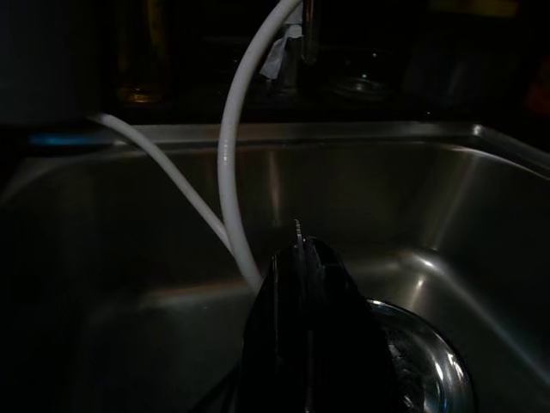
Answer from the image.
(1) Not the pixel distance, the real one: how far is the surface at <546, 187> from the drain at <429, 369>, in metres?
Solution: approx 0.227 m
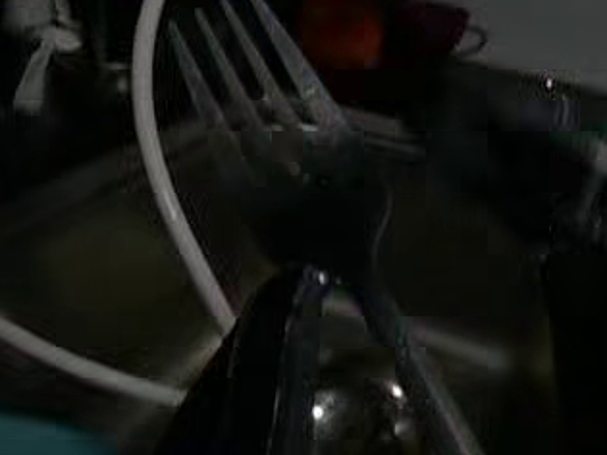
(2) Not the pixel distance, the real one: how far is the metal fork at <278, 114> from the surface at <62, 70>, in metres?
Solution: approx 0.433 m
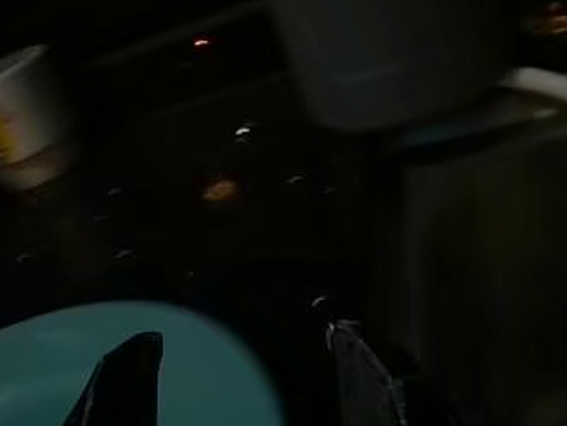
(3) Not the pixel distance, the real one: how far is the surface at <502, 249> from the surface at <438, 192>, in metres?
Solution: approx 0.046 m
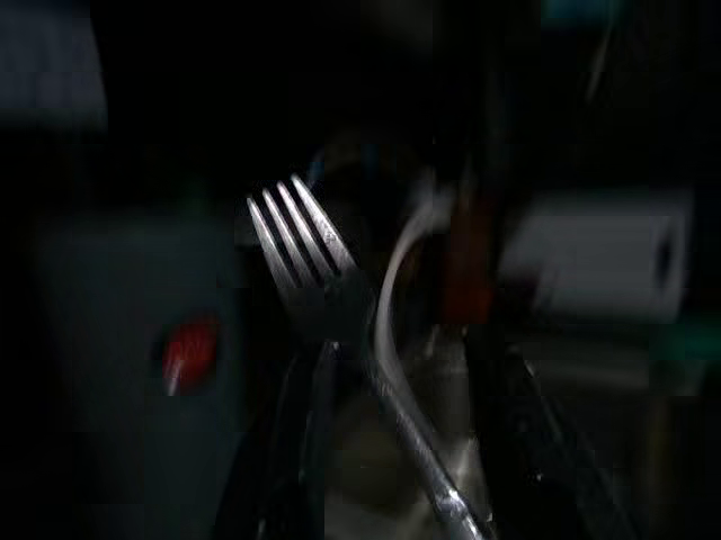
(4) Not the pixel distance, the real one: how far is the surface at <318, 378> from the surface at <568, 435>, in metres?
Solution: approx 0.045 m
